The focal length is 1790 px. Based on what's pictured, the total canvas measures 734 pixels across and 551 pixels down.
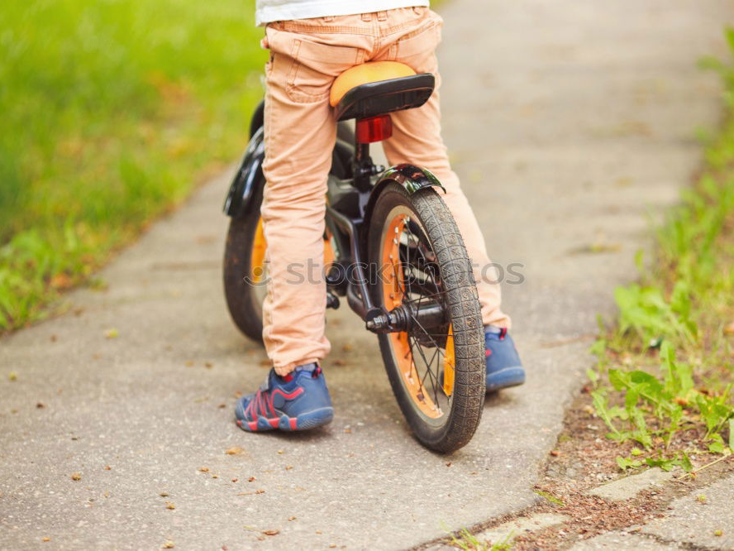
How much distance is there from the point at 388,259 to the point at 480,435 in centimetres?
58

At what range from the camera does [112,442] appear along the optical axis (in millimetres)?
5179

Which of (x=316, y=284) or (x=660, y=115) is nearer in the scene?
(x=316, y=284)

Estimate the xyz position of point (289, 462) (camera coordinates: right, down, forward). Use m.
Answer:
(-0.21, 0.51, 4.94)

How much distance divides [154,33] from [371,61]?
353 inches

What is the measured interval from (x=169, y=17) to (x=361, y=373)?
9.23 m

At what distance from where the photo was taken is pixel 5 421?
18.0ft

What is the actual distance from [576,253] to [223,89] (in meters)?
5.63

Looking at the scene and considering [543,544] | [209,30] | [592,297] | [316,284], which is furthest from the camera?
[209,30]

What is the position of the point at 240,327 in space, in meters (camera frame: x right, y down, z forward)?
(-0.45, 0.18, 6.42)

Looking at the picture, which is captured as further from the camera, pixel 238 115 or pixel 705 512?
pixel 238 115

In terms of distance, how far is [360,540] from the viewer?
4.18 m

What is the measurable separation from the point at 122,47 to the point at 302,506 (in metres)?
8.29

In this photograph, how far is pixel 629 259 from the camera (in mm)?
7677

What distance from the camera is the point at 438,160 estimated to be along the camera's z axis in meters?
5.37

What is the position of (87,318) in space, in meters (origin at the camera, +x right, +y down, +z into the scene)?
(-1.10, 0.17, 7.09)

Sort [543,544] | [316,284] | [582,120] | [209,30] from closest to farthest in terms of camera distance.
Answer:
[543,544], [316,284], [582,120], [209,30]

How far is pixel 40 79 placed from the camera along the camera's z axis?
10.9m

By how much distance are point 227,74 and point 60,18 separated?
4.71 feet

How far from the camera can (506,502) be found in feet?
14.6

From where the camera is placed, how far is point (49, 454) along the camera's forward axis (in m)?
5.04

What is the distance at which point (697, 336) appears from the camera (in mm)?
6013
